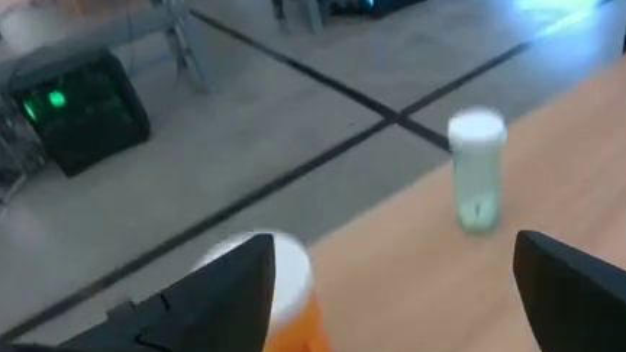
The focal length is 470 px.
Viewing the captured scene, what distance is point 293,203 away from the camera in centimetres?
183.9

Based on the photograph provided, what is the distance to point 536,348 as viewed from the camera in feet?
0.607

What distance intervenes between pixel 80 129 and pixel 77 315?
1092mm

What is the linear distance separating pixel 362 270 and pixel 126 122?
8.132ft

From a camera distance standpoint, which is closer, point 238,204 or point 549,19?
point 238,204

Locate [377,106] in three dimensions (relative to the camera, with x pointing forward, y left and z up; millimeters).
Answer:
(2281, -318, 340)

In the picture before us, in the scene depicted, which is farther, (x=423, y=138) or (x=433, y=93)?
(x=433, y=93)

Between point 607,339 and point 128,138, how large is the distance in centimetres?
264.9

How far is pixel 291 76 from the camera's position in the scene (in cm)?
277.6

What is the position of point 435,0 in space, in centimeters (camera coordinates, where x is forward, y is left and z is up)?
(323.5, -86.5, 123.7)

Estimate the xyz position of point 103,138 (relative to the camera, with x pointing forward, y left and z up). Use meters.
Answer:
(2.461, 1.055, 0.191)

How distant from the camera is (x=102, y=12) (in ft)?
9.024

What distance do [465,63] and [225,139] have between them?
131.4 centimetres

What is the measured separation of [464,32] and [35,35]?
7.850 feet

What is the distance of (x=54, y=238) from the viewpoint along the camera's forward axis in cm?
203.3

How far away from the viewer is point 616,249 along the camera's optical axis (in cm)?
21.5

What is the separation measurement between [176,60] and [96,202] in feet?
4.471

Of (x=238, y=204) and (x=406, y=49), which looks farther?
(x=406, y=49)

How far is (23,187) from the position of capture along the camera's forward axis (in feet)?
7.972

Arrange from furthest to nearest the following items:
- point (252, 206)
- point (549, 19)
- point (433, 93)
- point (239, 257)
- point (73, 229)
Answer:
point (549, 19) > point (433, 93) > point (73, 229) > point (252, 206) > point (239, 257)

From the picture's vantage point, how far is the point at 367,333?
0.689 ft

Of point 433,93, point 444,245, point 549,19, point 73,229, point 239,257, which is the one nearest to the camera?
point 239,257

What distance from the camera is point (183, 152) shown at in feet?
7.691
